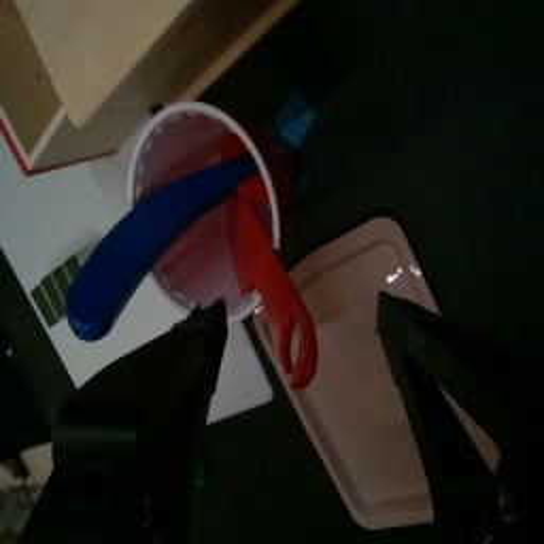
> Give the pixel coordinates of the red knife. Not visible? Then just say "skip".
x=270, y=287
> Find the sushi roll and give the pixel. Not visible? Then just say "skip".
skip
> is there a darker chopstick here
no
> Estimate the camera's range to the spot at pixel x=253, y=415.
14.3 inches
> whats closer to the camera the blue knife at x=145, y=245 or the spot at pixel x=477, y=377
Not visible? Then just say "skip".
the spot at pixel x=477, y=377
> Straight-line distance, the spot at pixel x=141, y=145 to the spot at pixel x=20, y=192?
11.1 inches
